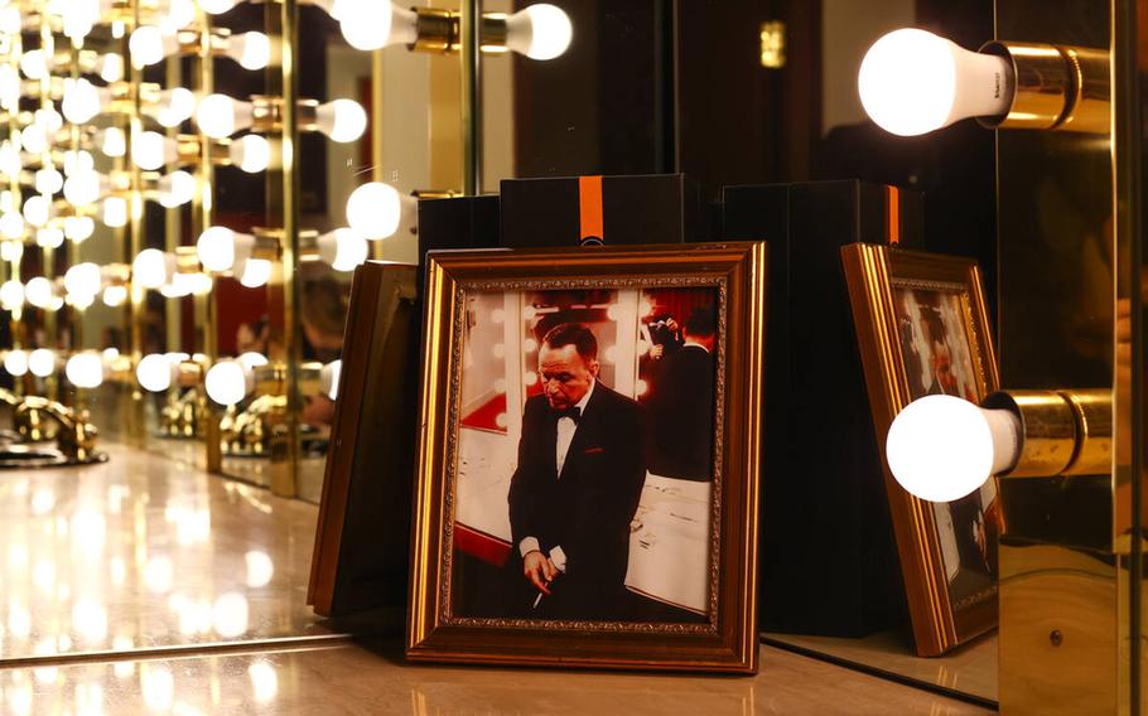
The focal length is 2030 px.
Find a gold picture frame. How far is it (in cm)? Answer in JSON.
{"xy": [724, 484], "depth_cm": 140.5}
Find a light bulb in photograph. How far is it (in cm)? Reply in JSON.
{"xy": [930, 82], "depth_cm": 114.4}
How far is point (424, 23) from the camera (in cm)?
193.5
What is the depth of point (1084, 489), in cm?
118.3
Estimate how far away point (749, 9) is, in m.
1.827
